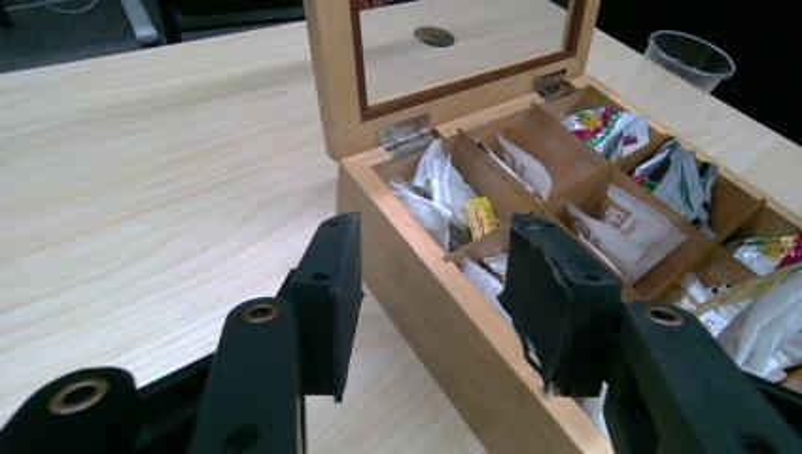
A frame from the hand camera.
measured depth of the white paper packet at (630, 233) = 24.6 cm.
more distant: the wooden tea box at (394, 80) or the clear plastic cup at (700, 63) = The clear plastic cup.
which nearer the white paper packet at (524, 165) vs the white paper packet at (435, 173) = The white paper packet at (435, 173).
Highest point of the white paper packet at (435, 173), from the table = 7.5 cm.
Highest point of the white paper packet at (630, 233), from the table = 6.8 cm.
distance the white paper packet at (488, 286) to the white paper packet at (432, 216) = 4.5 cm.
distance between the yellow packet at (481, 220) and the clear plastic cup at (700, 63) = 28.3 cm.
